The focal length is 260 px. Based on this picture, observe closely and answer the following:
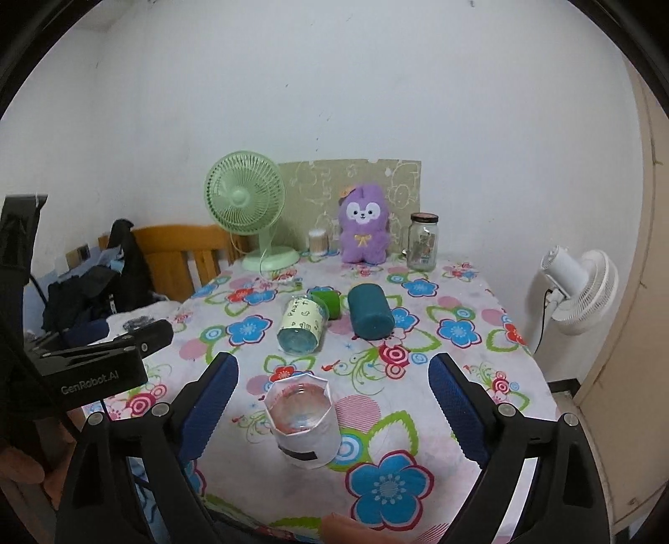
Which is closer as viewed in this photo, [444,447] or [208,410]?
[208,410]

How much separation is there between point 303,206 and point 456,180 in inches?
18.78

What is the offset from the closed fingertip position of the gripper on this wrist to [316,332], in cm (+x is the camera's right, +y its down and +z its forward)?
(-2.4, 3.0, 23.6)

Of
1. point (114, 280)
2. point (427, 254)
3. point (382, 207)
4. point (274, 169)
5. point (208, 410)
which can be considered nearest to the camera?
point (208, 410)

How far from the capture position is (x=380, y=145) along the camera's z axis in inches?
25.76

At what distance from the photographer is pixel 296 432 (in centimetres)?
19.1

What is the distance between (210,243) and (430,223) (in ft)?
2.368

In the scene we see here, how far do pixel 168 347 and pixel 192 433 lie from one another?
1.377ft

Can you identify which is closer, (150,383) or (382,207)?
(150,383)

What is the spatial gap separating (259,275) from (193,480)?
0.541m

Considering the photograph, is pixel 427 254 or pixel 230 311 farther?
pixel 427 254

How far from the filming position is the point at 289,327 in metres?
0.349

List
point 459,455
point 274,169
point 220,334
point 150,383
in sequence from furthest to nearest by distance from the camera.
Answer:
point 274,169 → point 220,334 → point 150,383 → point 459,455

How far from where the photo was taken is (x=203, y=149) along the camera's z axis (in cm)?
73.1

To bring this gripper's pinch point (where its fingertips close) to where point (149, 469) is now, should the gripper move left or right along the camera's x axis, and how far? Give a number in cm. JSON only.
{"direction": "left", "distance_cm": 4.9}

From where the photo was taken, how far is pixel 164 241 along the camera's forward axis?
878 millimetres

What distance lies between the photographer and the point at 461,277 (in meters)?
0.601

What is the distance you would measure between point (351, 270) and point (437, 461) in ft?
1.685

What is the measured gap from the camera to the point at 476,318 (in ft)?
1.424

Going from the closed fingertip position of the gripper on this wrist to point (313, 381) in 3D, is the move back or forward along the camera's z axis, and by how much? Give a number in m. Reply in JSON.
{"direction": "forward", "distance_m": 0.098}

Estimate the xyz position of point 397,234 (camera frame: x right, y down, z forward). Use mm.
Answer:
(195, -156, 758)

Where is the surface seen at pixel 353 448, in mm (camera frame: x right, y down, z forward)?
(22, 172, 234)

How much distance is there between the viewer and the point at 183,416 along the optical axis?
6.5cm

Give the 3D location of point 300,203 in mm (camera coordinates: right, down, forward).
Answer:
(-101, -258, 773)

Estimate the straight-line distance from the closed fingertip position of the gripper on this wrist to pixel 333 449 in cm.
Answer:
15.1

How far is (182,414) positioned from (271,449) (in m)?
0.217

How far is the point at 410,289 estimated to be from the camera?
555mm
